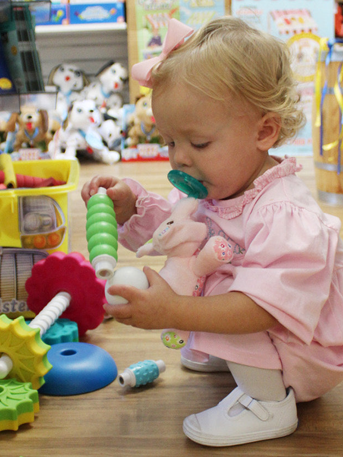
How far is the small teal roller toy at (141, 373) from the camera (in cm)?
92.8
